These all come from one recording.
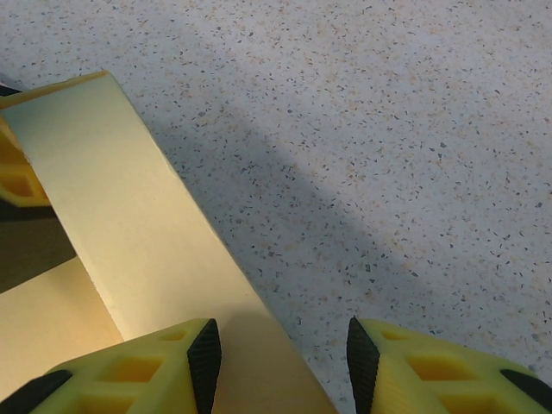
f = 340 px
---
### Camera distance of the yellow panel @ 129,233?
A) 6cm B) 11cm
B)

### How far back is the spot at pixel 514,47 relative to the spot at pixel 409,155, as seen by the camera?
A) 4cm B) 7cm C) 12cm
A)

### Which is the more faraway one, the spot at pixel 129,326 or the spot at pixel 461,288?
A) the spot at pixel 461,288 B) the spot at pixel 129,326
A)

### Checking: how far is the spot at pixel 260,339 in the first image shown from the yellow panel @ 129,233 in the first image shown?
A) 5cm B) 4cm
A)

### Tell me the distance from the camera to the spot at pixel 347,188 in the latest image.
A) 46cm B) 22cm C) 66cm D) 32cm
B)

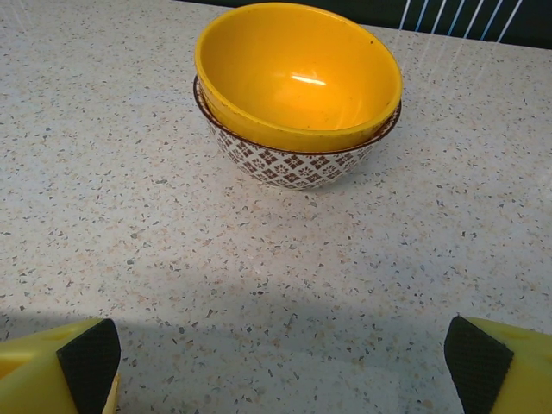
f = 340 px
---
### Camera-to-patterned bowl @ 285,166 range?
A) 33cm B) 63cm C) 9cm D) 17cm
D)

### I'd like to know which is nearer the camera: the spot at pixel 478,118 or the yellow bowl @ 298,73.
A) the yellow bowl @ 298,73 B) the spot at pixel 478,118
A)

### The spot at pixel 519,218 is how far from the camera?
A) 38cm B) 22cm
B)

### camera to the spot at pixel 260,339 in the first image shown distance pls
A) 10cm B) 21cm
A)

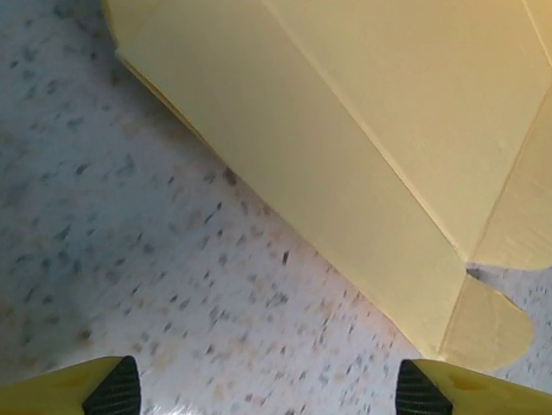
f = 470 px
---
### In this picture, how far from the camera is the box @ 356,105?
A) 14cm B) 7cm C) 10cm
A)

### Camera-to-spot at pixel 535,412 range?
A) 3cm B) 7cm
B)

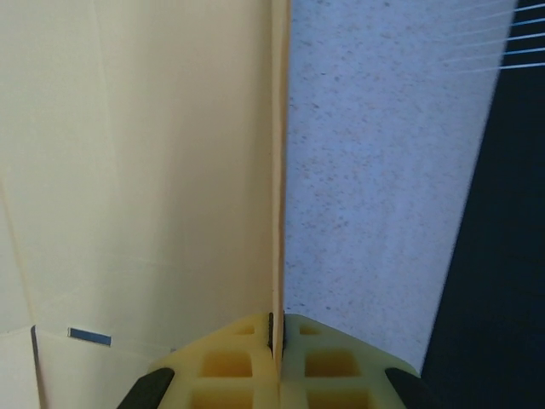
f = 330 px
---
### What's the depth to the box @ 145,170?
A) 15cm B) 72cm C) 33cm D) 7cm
A)

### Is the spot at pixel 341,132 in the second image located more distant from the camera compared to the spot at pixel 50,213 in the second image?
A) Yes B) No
B)

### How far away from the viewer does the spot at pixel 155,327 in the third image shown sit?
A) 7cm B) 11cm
B)

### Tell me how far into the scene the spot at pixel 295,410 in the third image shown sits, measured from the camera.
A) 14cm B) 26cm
A)

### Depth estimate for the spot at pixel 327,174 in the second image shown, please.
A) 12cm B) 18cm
B)

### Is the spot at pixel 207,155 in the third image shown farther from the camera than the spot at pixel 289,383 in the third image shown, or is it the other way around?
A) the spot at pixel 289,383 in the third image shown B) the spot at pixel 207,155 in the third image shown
A)

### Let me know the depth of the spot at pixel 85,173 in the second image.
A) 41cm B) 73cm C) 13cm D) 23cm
D)

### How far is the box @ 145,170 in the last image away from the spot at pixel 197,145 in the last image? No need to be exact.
3cm

